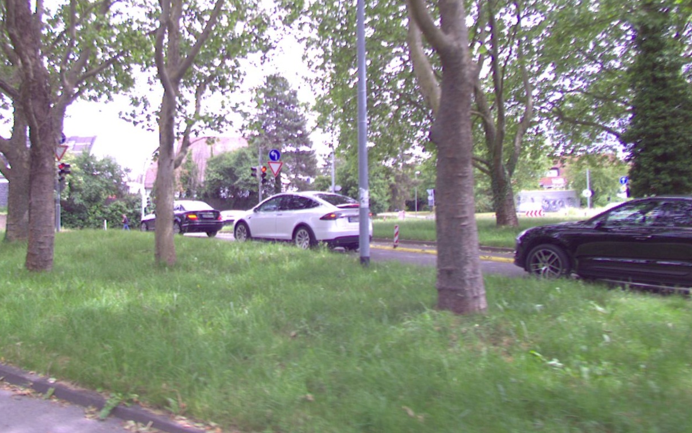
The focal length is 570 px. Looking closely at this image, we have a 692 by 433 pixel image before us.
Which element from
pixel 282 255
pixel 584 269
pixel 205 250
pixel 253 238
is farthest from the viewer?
pixel 253 238

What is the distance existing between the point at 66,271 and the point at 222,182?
40906 millimetres

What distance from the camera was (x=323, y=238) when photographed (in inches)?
589

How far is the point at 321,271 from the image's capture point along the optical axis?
10.1 metres

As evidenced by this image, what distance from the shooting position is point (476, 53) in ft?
21.4

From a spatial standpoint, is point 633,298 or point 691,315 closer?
point 691,315

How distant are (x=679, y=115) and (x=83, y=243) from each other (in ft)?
70.2

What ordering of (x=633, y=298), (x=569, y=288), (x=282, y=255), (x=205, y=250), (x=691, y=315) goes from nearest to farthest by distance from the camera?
(x=691, y=315) < (x=633, y=298) < (x=569, y=288) < (x=282, y=255) < (x=205, y=250)

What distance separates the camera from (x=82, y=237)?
1766 cm

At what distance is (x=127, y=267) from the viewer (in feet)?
34.4

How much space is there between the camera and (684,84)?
23158 millimetres

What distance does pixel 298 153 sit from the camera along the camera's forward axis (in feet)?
182

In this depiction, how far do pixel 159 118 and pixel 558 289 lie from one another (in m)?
8.98

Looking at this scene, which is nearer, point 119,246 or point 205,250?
point 205,250

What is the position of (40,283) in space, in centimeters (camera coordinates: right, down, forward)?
(-478, 103, 840)

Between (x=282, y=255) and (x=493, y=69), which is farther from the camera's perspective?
(x=493, y=69)

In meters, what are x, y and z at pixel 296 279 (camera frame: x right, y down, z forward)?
(-0.85, 1.02, 9.52)

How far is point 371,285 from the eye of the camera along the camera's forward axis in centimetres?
916

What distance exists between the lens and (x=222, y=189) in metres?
52.6

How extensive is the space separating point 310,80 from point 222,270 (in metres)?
10.4

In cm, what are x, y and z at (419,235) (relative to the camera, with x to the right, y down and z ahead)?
(243, 64, 2008)

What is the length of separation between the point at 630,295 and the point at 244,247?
316 inches

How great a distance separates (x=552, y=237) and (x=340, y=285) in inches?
170
